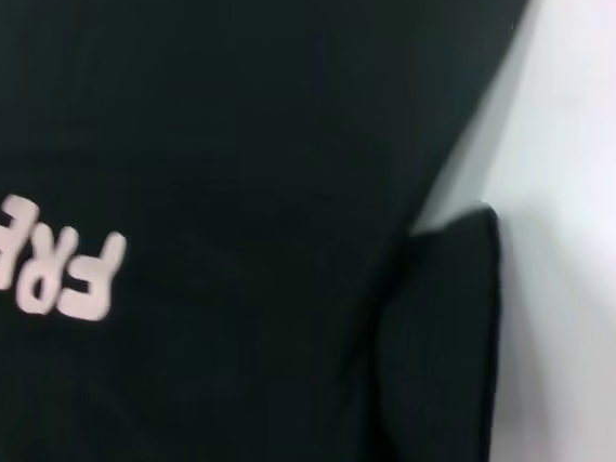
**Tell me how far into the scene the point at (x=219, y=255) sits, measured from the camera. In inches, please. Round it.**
12 in

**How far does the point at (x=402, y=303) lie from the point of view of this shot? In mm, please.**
248 mm

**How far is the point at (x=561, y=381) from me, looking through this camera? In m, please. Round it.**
0.22 m

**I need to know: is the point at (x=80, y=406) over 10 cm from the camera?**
yes

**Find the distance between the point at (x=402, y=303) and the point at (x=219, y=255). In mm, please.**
98 mm

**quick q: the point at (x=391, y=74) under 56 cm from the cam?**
yes

